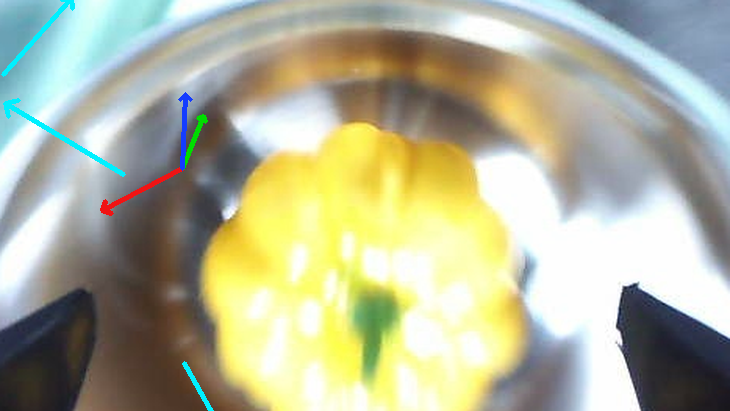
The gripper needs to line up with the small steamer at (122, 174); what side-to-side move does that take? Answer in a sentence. In the left-right direction, the small steamer at (122, 174) is displaced from the claw by 2.3 inches to the left.
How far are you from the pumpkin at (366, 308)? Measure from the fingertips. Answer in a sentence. The distance separating the pumpkin at (366, 308) from the fingertips is 1.3 inches.
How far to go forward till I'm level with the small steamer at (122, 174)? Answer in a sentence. The forward distance from the fingertips along the approach axis to the small steamer at (122, 174) is 2.3 inches.
